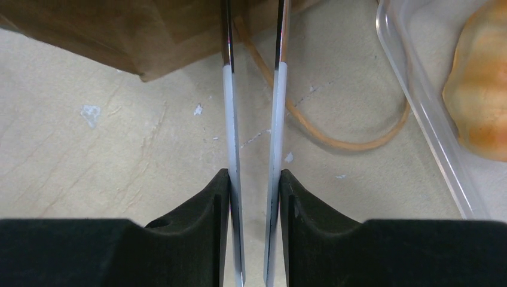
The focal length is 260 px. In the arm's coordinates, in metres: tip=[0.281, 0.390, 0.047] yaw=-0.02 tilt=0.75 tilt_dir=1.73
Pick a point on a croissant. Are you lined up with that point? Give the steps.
Croissant: at (474, 94)
Spot straight below the gripper: (264, 162)
Offset right in the image ≈ 0.112 m
Offset up in the image ≈ 0.044 m
Image right, in the arm's axes = (cos(yaw), sin(yaw)) = (cos(-0.02), sin(-0.02)) = (1.000, -0.020)
Image up, in the arm's axes = (-sin(yaw), cos(yaw)) = (0.020, 1.000)
Move = offset right × image right + offset up × image up = 0.112 × (1.000, -0.020) + 0.044 × (0.020, 1.000) = (0.113, 0.042) m
Target = tip + move = (0.281, 0.390) + (0.113, 0.042) = (0.394, 0.432) m
Distance to move = √(0.113² + 0.042²) = 0.121 m
Lined up (within 0.02 m)? 0.121 ≥ 0.02, so no
